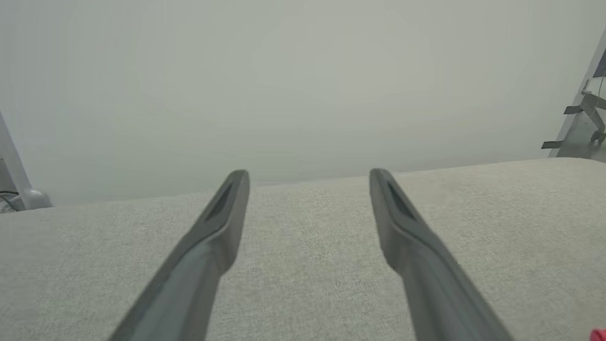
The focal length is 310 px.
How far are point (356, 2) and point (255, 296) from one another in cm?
47.9

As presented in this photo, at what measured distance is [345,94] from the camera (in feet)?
1.922

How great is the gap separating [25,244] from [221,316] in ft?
0.740

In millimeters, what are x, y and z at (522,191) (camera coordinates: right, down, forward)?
(298, 28, 414)

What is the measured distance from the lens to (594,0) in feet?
1.899

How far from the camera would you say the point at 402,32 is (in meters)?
0.545

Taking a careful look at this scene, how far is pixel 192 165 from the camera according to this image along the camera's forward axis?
1.977 feet

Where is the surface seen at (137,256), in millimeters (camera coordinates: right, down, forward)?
(-151, 79, 278)

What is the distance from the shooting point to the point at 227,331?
22.0 cm

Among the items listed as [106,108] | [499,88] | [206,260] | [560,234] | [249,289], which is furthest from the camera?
[499,88]

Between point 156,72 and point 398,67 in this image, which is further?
point 398,67

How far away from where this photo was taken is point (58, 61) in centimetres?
46.2

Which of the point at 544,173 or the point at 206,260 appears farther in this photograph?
the point at 544,173

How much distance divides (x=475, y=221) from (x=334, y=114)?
334 millimetres

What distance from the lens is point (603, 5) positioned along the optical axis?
0.588 meters

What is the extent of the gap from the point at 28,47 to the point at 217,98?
0.974 ft

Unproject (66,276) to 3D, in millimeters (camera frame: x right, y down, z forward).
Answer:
(-203, 92, 255)

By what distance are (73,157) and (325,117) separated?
1.587 feet

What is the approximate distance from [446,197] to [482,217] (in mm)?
48

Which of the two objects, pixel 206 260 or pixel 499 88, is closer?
pixel 206 260

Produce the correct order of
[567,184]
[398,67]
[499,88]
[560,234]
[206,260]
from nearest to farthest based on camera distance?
[206,260]
[560,234]
[567,184]
[398,67]
[499,88]

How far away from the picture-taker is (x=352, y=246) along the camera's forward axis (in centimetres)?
30.0

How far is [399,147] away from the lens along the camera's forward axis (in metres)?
0.678
